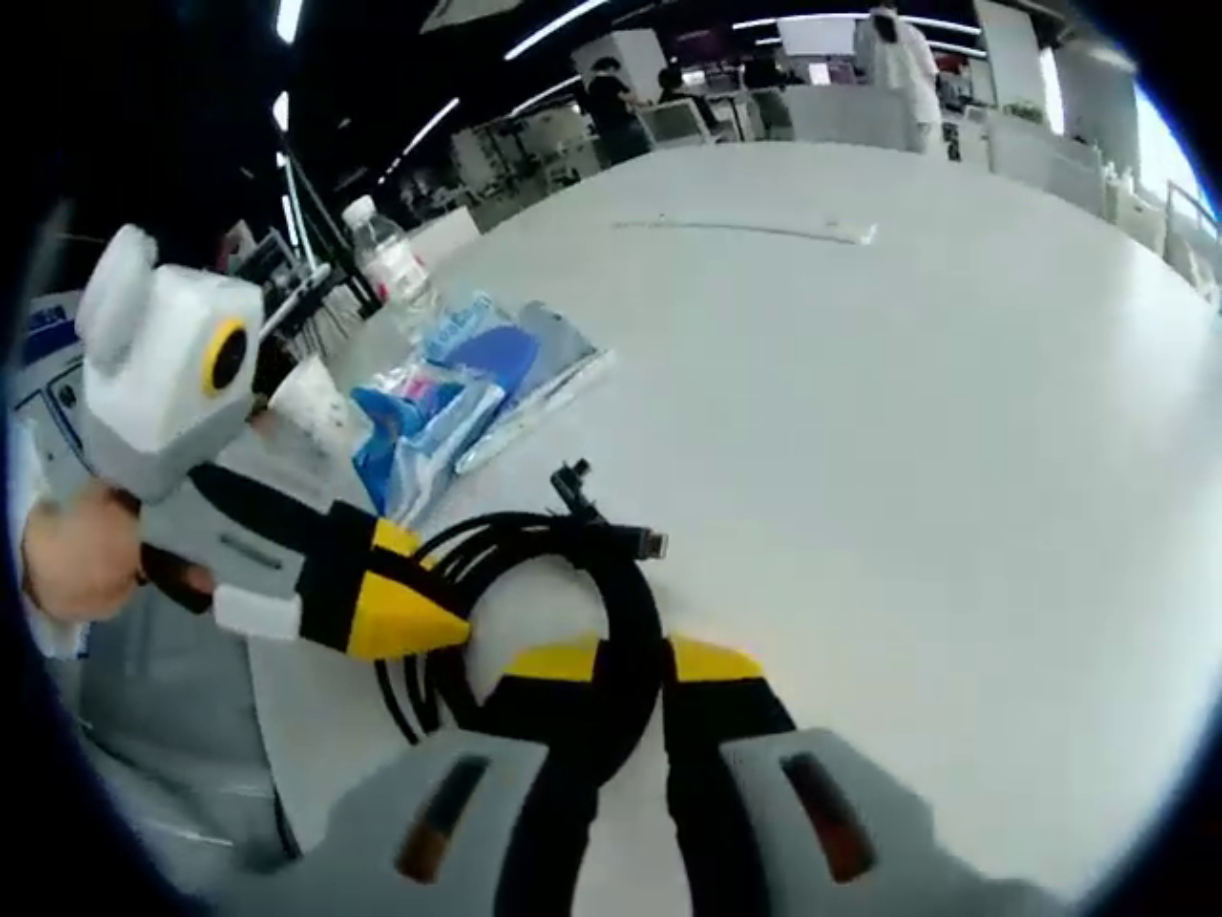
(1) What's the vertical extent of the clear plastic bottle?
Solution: About 155 millimeters.
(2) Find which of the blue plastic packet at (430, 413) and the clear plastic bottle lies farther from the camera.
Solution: The clear plastic bottle.
